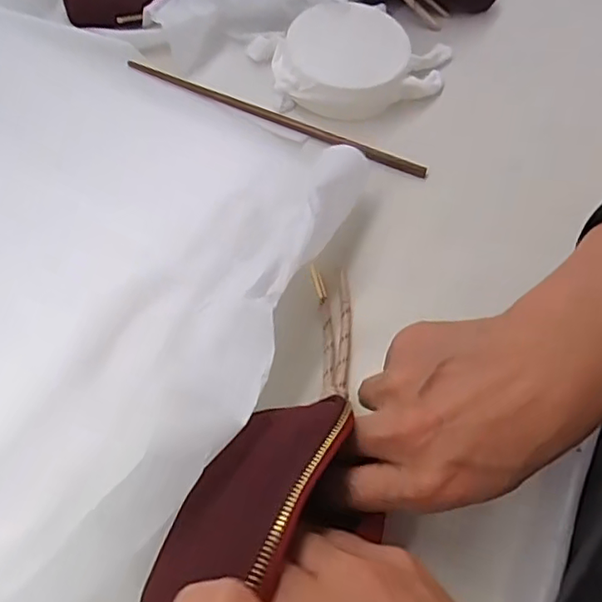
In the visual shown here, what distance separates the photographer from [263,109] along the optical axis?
1.444ft

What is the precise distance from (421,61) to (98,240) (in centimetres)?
28.2

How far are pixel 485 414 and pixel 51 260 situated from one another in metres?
0.27

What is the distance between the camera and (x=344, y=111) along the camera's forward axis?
44.1cm

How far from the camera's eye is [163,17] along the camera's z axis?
463mm

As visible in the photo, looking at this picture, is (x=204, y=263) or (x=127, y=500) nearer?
(x=127, y=500)

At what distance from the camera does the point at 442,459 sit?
24.4cm

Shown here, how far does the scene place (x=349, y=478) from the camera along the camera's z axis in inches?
10.42

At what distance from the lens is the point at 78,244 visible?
1.235 feet

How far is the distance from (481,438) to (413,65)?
0.33 metres

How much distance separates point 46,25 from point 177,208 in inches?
8.21

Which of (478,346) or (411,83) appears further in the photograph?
(411,83)

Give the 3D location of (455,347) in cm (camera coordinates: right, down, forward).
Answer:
(6.8, 2.0, 26.0)

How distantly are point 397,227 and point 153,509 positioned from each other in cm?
24.2

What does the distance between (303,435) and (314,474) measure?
0.063ft

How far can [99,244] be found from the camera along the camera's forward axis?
37.6 cm

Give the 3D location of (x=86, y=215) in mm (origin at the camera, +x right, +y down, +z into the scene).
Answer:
(-141, -56, 389)

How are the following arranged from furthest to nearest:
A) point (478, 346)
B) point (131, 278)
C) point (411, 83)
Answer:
point (411, 83)
point (131, 278)
point (478, 346)

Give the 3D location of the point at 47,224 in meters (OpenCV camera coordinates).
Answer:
(-0.165, -0.050, 0.385)

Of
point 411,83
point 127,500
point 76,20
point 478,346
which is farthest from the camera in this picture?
point 76,20

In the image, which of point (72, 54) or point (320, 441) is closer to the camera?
point (320, 441)

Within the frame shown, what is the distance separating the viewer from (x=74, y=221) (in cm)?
38.6

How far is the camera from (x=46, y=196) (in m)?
0.40
